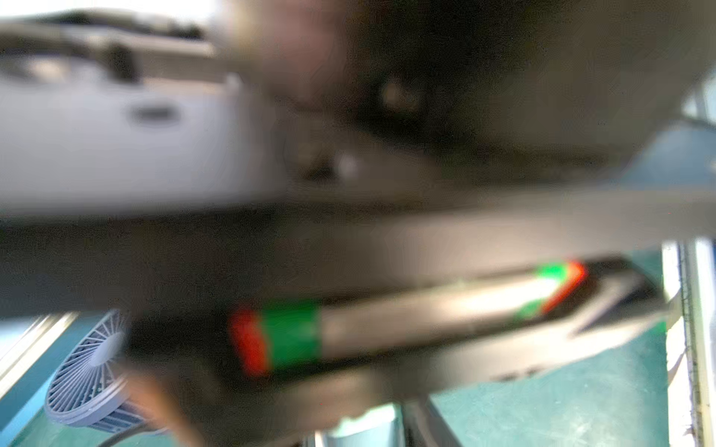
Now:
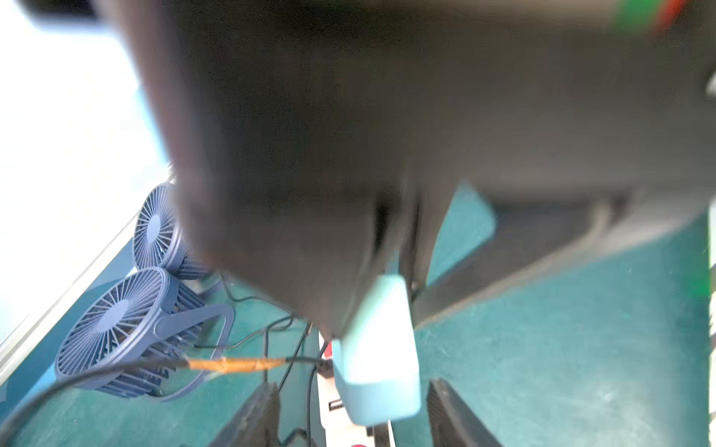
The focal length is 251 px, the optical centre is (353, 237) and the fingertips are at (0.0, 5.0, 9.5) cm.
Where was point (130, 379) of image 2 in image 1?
[123, 415]
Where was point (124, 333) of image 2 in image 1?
[111, 377]
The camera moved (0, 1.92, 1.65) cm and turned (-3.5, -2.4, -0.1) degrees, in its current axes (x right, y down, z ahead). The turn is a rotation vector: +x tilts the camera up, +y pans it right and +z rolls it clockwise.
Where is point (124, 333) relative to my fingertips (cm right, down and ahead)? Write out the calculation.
Same point in image 1: (111, 377)
Lens distortion: small, but non-square pixels can throw off triangulation
Depth ≈ 24.2 cm
Right of the camera ≈ -22.2 cm
Down from the camera ≈ 8.7 cm
Offset = (right, down, depth) - fingertips = (-22.2, 8.7, 24.2) - (0.0, 5.0, 9.5) = (-22.2, 3.7, 14.7) cm
Would closing now pinch that exact spot? no
